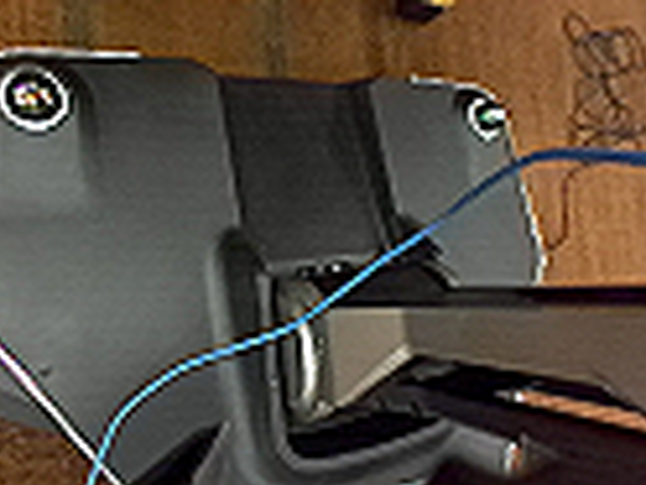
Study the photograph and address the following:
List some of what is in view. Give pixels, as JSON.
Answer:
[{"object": "blue cable", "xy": [252, 341]}]

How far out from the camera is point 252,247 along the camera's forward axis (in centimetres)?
44.8

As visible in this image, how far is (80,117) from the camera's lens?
414mm

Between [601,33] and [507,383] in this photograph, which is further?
[601,33]

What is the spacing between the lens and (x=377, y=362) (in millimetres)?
328

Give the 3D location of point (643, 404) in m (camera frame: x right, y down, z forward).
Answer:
(0.117, 0.059, 0.179)

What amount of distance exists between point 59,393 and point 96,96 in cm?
26.2

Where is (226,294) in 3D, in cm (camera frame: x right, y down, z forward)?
(-8.8, 4.7, 42.4)

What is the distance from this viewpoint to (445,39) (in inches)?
40.27

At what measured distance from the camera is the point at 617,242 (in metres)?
1.225

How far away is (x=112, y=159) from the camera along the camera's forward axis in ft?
1.379

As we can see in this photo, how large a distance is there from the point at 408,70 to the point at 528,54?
0.356 meters

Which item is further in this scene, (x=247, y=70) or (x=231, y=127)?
(x=247, y=70)

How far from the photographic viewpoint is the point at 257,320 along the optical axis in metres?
0.413

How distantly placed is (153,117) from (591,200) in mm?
1105

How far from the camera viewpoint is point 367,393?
1.131 ft

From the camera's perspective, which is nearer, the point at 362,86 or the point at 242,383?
the point at 242,383

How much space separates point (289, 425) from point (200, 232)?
0.641 ft
